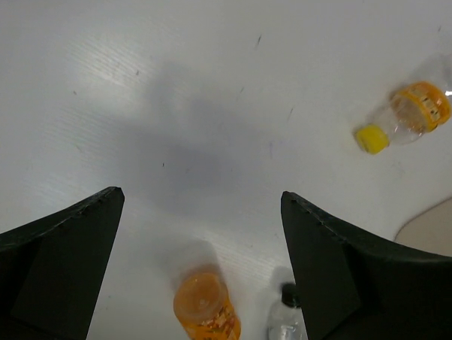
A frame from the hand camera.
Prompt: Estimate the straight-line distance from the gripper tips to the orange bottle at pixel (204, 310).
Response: Roughly 21.1 cm.

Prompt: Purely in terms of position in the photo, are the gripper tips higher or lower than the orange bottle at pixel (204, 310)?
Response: Higher.

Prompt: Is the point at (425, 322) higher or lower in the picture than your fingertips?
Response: Lower.

